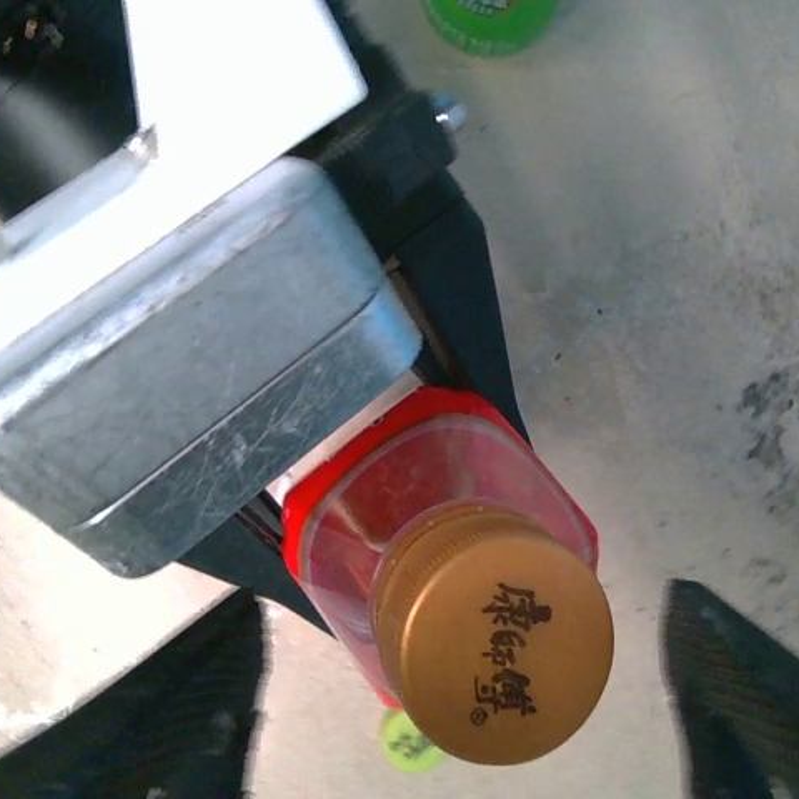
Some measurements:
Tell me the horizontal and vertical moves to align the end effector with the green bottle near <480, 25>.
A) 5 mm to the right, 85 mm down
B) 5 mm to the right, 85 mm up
B
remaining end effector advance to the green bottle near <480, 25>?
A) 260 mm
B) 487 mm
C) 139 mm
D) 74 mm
A
